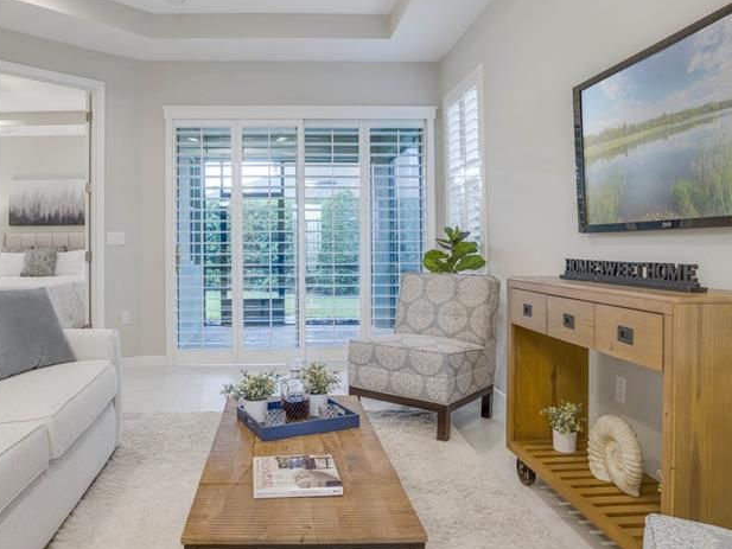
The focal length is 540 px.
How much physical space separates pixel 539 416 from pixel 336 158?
9.49 ft

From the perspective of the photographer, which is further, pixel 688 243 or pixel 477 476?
pixel 477 476

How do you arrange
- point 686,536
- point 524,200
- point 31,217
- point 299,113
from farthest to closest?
point 31,217, point 299,113, point 524,200, point 686,536

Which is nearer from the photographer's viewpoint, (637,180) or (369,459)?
(369,459)

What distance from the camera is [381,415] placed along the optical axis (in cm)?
352

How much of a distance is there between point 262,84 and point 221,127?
53cm

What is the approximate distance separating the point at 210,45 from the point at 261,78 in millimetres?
591

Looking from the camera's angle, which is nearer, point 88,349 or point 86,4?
point 88,349

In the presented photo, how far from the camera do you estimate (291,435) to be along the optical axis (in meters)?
2.08

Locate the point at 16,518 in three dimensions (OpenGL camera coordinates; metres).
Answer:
(-1.09, -0.76, -1.58)

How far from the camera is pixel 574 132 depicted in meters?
2.75

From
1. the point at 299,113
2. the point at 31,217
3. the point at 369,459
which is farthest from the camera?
the point at 31,217

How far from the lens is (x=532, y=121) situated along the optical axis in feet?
10.7

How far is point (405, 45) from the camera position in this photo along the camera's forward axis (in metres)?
4.43

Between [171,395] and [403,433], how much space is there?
171 cm

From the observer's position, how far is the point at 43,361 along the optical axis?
2.37 m

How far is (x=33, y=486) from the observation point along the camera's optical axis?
1705 mm

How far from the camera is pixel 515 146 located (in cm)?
350

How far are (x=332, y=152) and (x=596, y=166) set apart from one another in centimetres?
263

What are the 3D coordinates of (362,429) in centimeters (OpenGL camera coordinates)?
(-3, -60, -217)

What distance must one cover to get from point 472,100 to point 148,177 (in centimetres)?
275

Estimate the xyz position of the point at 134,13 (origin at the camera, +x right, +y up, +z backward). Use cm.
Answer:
(-176, 199, -381)

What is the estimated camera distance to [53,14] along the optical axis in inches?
133
